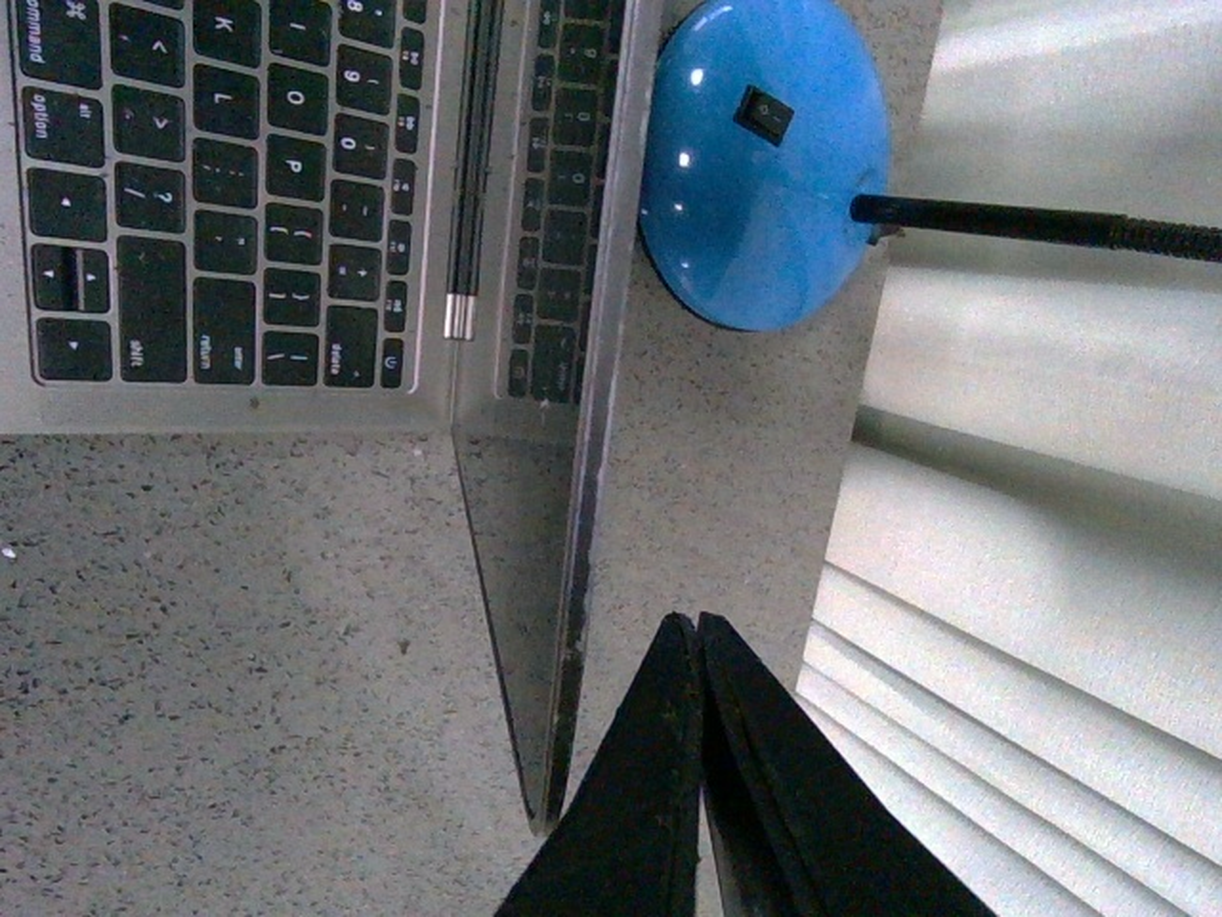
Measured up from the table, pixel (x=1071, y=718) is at 14.7cm.
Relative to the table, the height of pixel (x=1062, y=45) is 6.4cm.
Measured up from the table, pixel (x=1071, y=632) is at 13.7cm.
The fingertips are 19.2cm off the table.
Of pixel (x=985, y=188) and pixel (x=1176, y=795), pixel (x=1176, y=795) is higher.
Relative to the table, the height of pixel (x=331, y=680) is 0.0cm.
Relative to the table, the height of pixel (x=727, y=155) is 2.2cm.
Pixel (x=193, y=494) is 0.0cm above the table.
